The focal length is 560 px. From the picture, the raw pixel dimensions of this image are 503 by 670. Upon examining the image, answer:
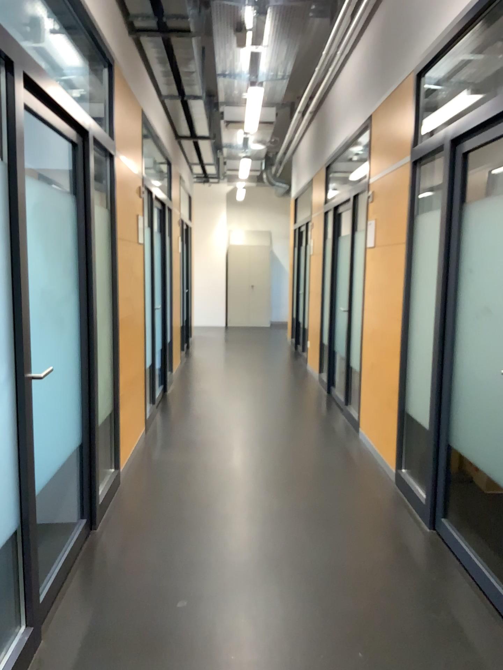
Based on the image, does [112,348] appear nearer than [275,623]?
No

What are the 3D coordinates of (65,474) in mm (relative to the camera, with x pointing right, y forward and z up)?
(-1026, 3078, -773)

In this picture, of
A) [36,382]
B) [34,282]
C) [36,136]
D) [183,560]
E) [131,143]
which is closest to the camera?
[34,282]

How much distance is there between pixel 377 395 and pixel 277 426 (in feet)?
3.68

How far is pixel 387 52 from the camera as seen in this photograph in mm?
3967

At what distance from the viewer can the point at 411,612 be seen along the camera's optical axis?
7.60 feet

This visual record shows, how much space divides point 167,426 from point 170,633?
2.72 m

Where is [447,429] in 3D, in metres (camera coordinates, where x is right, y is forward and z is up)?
(0.99, 2.83, -0.49)

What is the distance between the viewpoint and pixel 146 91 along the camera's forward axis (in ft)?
14.5

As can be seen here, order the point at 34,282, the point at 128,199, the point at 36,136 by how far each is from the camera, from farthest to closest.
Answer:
1. the point at 128,199
2. the point at 36,136
3. the point at 34,282

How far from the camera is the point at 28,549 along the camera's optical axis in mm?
2002

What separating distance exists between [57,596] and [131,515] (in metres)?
0.82

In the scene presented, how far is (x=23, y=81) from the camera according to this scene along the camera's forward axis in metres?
1.95

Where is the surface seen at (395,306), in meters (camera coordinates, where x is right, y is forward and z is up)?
(0.98, 3.85, 0.18)

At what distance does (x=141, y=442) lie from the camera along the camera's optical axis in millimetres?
4375

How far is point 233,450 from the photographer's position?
14.0ft

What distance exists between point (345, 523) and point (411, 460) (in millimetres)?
569

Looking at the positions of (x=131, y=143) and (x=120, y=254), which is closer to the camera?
(x=120, y=254)

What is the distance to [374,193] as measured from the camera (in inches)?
159

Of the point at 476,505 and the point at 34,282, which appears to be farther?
the point at 476,505

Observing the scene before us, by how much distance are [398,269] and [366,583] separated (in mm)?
2071

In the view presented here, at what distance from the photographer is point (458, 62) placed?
3.77 meters

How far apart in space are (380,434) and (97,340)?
82.4 inches
